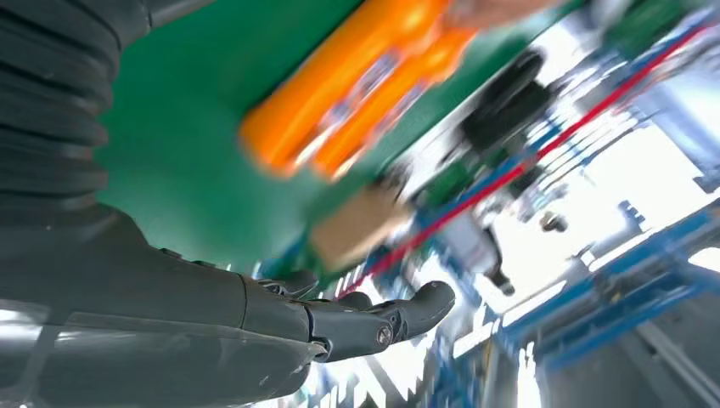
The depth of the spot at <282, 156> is 38 cm.
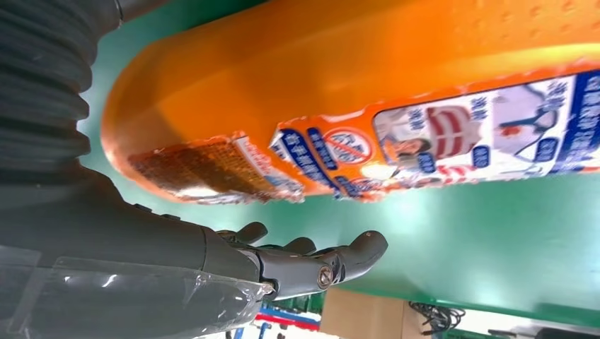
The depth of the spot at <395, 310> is 67 cm.
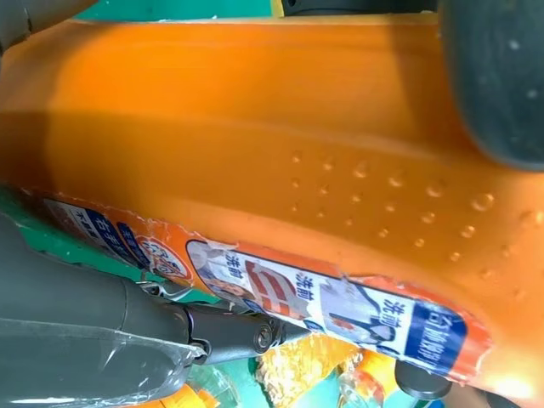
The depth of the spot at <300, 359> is 41 cm.
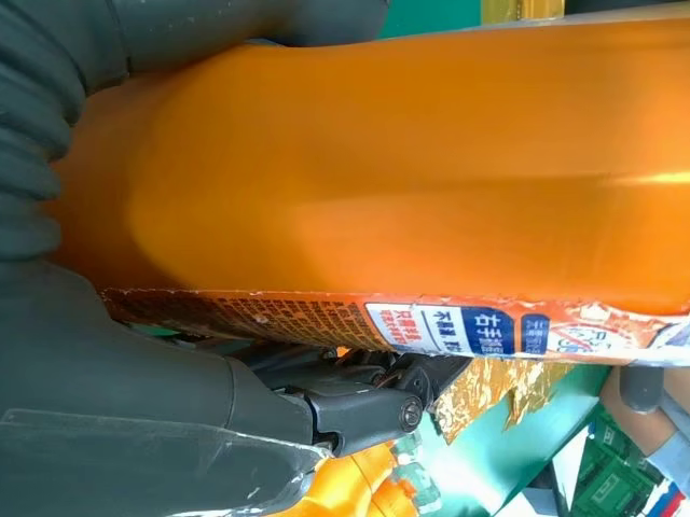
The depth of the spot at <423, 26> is 25 cm.
